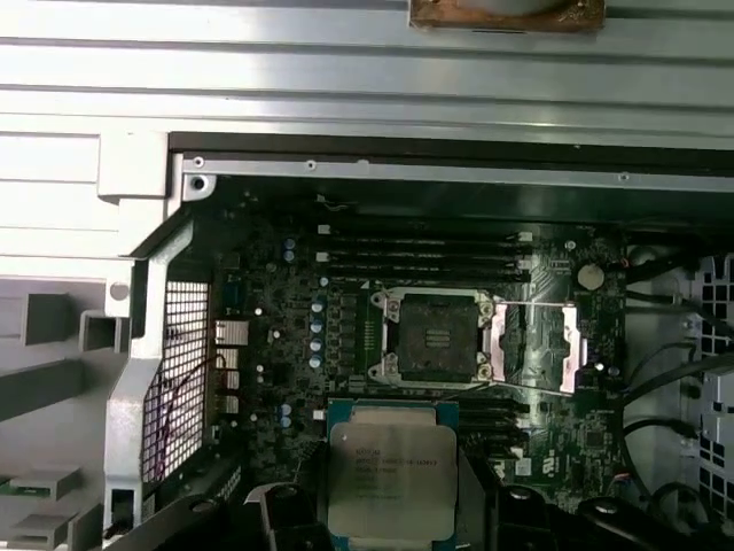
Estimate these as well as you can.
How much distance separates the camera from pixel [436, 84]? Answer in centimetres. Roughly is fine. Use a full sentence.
Relative to the camera, pixel [436, 84] sits at a depth of 37 centimetres.
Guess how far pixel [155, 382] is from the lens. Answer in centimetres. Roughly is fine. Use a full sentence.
Looking through the camera, pixel [155, 382] is about 21 centimetres away.
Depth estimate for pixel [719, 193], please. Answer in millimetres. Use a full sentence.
The z-distance from the camera to pixel [719, 193] is 200 millimetres.
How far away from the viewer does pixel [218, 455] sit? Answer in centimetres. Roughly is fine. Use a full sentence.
From the lens, pixel [218, 455] is about 32 centimetres away.
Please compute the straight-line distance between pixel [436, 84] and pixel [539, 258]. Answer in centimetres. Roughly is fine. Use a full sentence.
Measured point to point, pixel [436, 84] and pixel [539, 258] are 16 centimetres apart.
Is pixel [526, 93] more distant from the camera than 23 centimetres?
Yes
